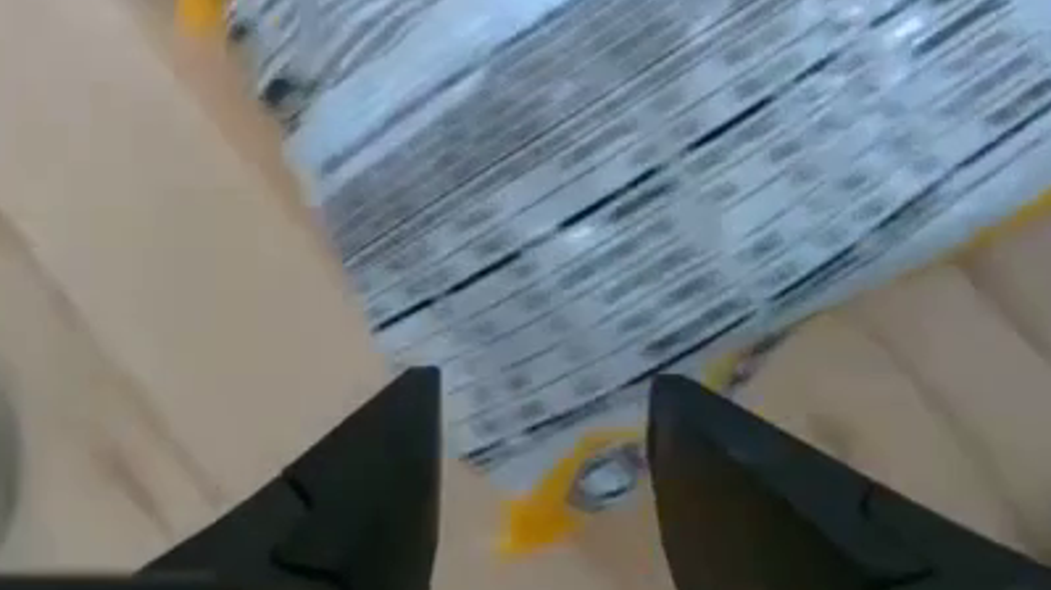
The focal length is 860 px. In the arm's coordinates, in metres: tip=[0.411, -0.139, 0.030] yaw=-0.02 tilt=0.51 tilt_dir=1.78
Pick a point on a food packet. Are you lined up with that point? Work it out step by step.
Food packet: pixel (688, 38)
Going straight down, the gripper lands at: (553, 407)
Offset right in the image ~ 0.017 m
Offset up in the image ~ 0.044 m
Image right, in the arm's axes = (cos(yaw), sin(yaw)) = (cos(-0.02), sin(-0.02)) = (1.000, -0.020)
Image up, in the arm's axes = (-sin(yaw), cos(yaw)) = (0.020, 1.000)
Move = offset right * image right + offset up * image up = 0.017 * (1.000, -0.020) + 0.044 * (0.020, 1.000) = (0.018, 0.044) m
Goal = tip + move = (0.411, -0.139) + (0.018, 0.044) = (0.429, -0.095) m
Length of the move = sqrt(0.018**2 + 0.044**2) = 0.048 m
Lined up (within 0.02 m)? 0.048 >= 0.02, so no
